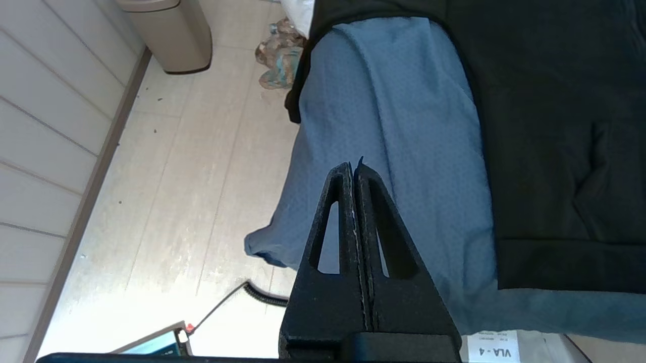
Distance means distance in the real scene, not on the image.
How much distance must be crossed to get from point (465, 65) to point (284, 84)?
2.672 feet

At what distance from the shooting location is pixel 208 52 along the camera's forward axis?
3.848 ft

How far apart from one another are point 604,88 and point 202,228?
980 millimetres

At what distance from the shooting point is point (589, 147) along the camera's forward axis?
0.405m

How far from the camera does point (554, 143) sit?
407mm

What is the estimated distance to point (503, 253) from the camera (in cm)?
38.8

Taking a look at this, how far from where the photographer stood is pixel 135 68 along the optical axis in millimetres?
1132

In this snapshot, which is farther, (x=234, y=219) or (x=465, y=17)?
(x=234, y=219)

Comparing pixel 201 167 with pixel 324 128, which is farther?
pixel 201 167

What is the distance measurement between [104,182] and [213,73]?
0.522 m

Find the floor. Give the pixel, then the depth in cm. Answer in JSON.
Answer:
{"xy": [202, 166], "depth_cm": 107.6}

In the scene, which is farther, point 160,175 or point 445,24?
point 160,175

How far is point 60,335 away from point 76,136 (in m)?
0.573

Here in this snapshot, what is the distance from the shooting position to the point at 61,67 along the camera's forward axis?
2.844 ft

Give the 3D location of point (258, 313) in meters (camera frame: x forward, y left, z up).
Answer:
(0.935, 0.179, -0.356)

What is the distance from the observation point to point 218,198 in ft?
3.418

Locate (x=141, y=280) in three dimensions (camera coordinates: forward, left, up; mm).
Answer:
(974, 533, -271)

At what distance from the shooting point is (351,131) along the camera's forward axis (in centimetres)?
43.3
